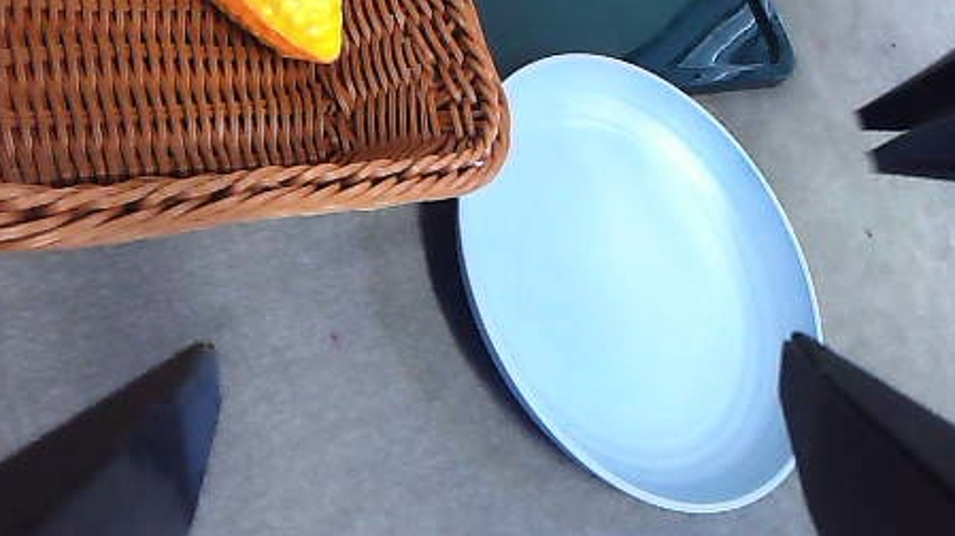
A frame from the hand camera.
tool tip to the brown wicker basket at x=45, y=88, distance please
[centimeters] Leave out the unit.
23.8
